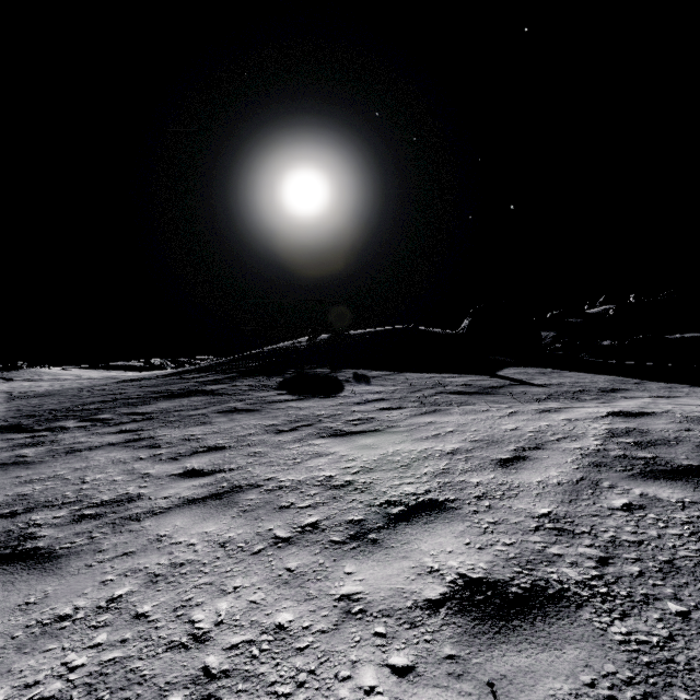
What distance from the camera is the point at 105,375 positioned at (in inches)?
1391

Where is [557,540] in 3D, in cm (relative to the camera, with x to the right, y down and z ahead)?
(129, 119, 218)

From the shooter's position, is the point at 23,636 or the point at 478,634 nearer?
the point at 478,634

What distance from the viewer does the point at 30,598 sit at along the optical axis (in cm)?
234

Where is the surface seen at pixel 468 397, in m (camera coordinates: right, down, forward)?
(2.79, 1.12, 8.23)

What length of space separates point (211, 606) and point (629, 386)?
10448mm

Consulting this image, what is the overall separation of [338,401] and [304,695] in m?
7.36

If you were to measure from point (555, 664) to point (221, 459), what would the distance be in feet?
15.3

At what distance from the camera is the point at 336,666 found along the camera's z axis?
1.50 metres

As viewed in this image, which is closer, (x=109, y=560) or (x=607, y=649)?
(x=607, y=649)

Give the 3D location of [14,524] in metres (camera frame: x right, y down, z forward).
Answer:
(-3.53, 1.84, 3.69)

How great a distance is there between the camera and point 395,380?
37.4 feet

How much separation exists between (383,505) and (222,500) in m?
1.74

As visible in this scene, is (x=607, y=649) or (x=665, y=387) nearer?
(x=607, y=649)

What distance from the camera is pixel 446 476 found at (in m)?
3.39

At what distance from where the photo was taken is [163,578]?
236 cm

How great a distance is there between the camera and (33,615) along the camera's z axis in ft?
7.09

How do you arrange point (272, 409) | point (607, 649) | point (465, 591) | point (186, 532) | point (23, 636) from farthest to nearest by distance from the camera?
point (272, 409), point (186, 532), point (23, 636), point (465, 591), point (607, 649)

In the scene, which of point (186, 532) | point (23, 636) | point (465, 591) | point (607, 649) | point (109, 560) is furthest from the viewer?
point (186, 532)

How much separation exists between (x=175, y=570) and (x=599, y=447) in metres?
3.97

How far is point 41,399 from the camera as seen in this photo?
14.4 m

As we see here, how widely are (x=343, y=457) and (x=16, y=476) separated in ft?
16.5

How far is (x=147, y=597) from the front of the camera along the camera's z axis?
217cm
